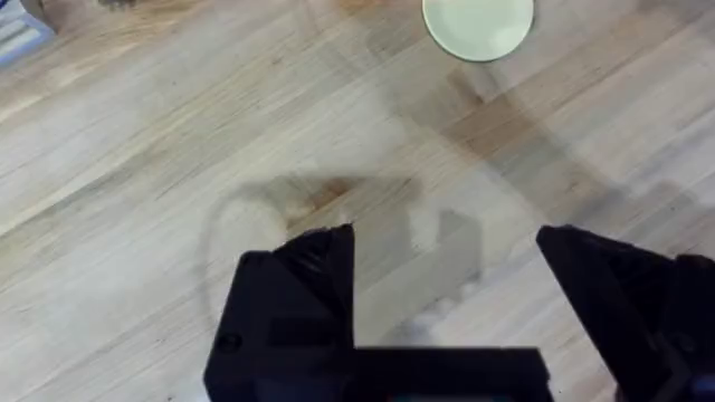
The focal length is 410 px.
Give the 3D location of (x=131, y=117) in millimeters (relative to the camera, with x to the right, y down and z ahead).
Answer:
(-215, -84, 392)

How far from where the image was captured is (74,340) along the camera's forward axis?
1.244 ft

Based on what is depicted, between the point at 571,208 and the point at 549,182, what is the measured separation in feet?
0.116

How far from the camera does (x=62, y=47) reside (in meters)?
0.390

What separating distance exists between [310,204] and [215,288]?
0.397 ft

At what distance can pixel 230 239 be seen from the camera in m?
0.394

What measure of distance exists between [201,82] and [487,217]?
31.4 cm

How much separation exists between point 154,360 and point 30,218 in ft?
0.579

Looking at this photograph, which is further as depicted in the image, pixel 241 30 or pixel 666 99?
pixel 666 99

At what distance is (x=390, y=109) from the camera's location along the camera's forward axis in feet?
1.346

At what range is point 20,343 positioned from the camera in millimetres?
376

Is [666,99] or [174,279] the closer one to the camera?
[174,279]

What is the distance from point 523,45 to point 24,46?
1.599ft

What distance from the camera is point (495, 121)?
1.370ft

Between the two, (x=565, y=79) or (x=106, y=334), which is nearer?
(x=106, y=334)

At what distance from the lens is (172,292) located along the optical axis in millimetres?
388

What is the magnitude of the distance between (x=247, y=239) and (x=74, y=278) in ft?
0.537

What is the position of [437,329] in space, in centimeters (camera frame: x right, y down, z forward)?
(8.3, 12.4, 40.5)

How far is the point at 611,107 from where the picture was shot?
42.7 cm

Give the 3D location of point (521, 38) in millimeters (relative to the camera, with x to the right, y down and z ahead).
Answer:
(170, -170, 414)

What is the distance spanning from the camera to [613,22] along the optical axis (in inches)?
16.97
